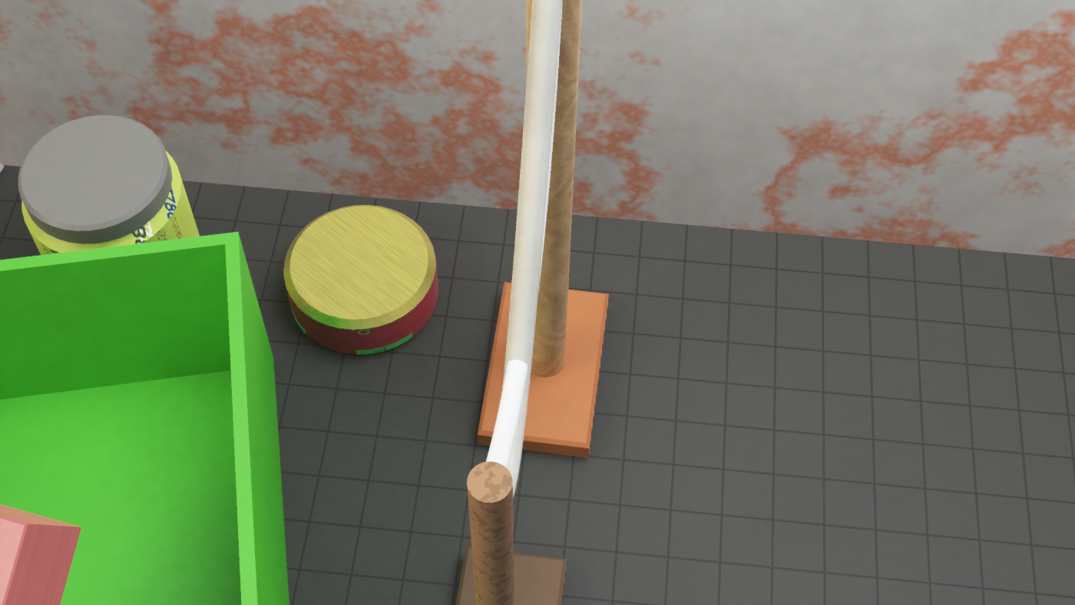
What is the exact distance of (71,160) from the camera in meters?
0.73

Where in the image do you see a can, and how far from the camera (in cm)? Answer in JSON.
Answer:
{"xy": [362, 279], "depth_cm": 79.9}

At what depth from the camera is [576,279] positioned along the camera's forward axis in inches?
33.17

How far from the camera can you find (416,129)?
4.192ft

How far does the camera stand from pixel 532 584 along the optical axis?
723 mm

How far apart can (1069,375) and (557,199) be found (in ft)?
1.11

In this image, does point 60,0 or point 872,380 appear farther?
point 60,0

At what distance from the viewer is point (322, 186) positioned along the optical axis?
4.468 ft

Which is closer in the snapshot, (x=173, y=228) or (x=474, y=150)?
(x=173, y=228)

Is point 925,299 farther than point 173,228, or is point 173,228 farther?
point 925,299

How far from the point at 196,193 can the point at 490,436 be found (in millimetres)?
250

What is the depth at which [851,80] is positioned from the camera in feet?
3.84

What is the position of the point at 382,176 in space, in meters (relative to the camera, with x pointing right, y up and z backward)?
(-0.144, 0.116, -1.340)

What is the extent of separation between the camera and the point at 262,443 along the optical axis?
2.308 feet

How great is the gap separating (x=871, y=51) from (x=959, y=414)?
43.3cm

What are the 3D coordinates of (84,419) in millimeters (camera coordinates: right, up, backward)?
(-246, -64, -786)

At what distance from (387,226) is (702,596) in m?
0.27

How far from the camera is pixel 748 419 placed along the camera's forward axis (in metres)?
0.79
